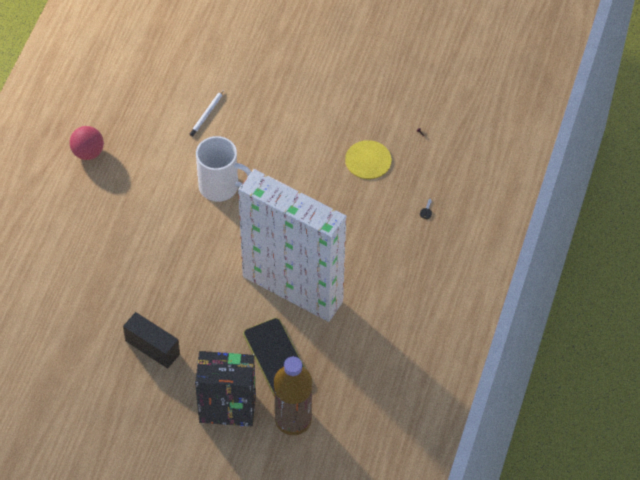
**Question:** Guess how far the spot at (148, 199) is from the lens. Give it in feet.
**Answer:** About 12.0 feet.

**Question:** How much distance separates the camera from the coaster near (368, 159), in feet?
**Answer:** Estimated at 12.2 feet.

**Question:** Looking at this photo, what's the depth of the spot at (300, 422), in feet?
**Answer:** Maybe 11.0 feet.

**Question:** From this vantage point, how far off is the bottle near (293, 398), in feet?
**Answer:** Roughly 10.7 feet.

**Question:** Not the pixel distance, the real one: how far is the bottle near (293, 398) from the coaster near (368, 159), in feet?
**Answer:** 2.1 feet

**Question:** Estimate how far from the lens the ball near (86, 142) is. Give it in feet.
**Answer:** I'd say 12.0 feet.

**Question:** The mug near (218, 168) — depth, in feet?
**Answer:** I'd say 11.7 feet.

